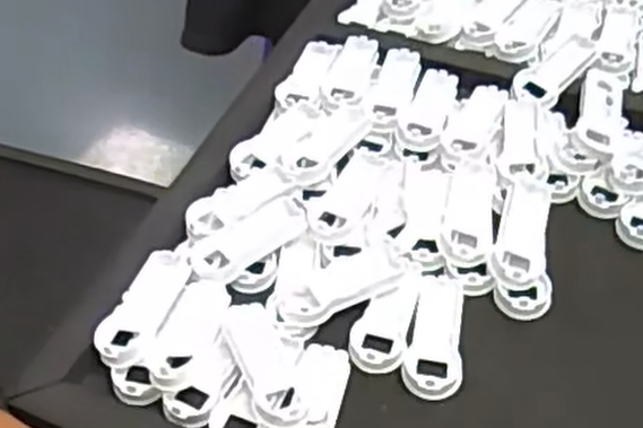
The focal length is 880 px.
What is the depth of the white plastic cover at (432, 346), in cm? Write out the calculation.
Edges: (431, 276), (430, 401)
Real size ≈ 5.2 cm
Size in pixels = √((431 - 430)² + (401 - 276)²) = 125 px
Distance = focal length × real size / size in pixels = 880 × 5.2 / 125 = 36.6 cm
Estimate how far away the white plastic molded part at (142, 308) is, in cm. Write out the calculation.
Edges: (183, 255), (103, 364)
Real size ≈ 5.7 cm
Size in pixels = √((183 - 103)² + (364 - 255)²) = 135 px
Distance = focal length × real size / size in pixels = 880 × 5.7 / 135 = 37.2 cm
